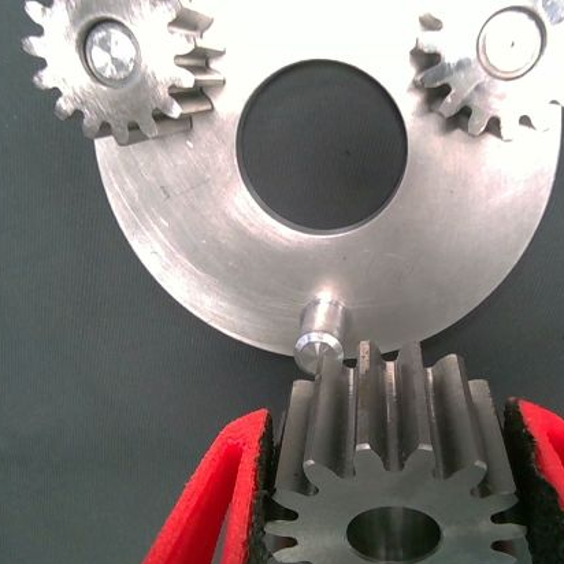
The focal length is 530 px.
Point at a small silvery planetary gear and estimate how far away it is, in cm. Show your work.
Pixel: (393, 472)
Endpoints: (280, 455), (514, 493)
Size in the image = sqrt((514 - 280)^2 + (493 - 455)^2) = 237 px
Physical size ≈ 3.6 cm
Distance from the camera = focal length * physical size / size in the image = 530 * 3.6 / 237 = 8.1 cm
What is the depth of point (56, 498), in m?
0.217
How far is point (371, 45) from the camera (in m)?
0.139
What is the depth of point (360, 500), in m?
0.080
